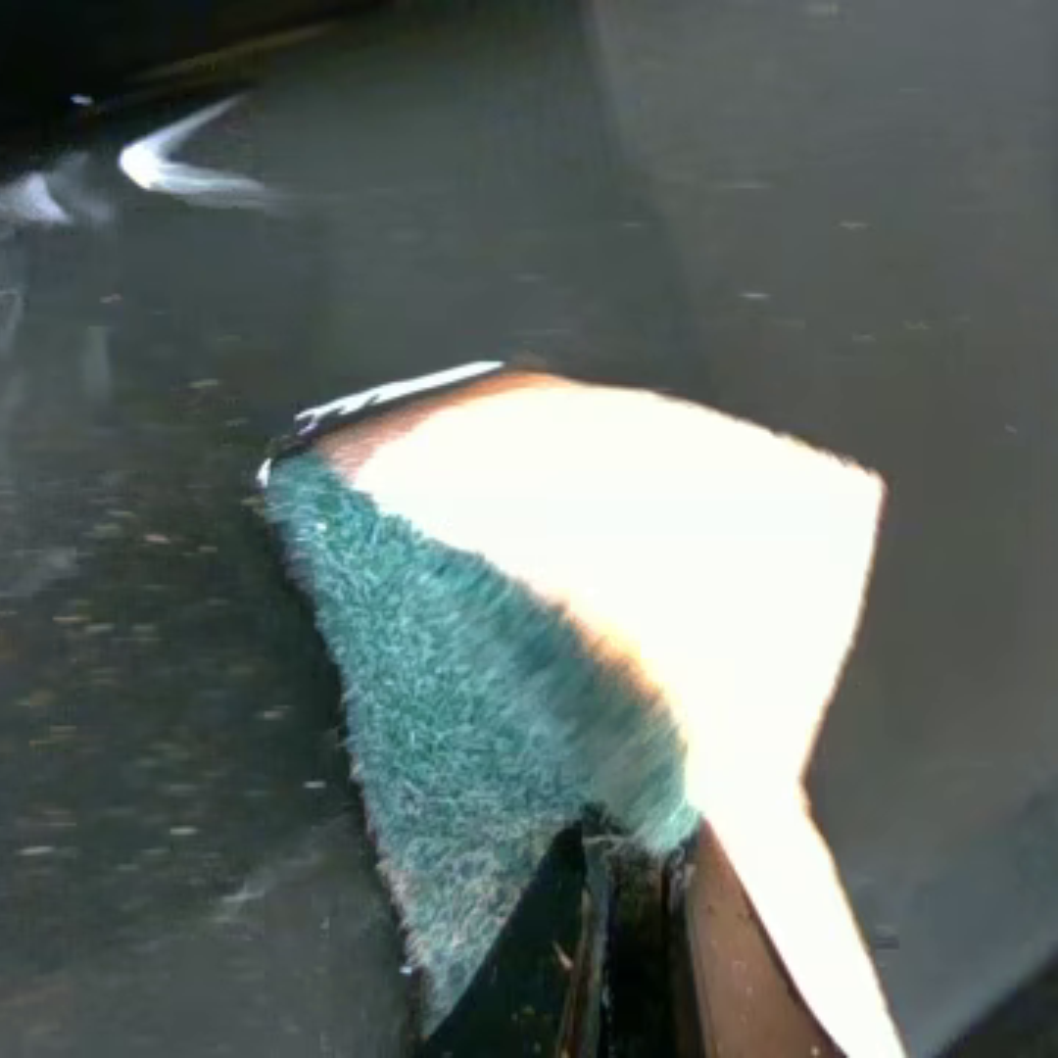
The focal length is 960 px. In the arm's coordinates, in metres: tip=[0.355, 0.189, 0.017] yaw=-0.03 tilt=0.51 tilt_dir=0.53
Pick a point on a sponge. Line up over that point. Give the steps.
Sponge: pixel (586, 589)
Spot straight below the gripper: (545, 765)
Gap right in the picture ~ 0.001 m
Gap up in the picture ~ 0.024 m
Picture right, in the arm's axes = (cos(yaw), sin(yaw)) = (cos(-0.03), sin(-0.03)) = (1.000, -0.030)
Picture up, in the arm's axes = (-sin(yaw), cos(yaw)) = (0.030, 1.000)
Move = gap right * picture right + gap up * picture up = 0.001 * (1.000, -0.030) + 0.024 * (0.030, 1.000) = (0.002, 0.024) m
New position = tip + move = (0.355, 0.189) + (0.002, 0.024) = (0.357, 0.213) m
Distance to move = sqrt(0.002**2 + 0.024**2) = 0.024 m
Lined up already (within 0.02 m)? 0.024 >= 0.02, so no
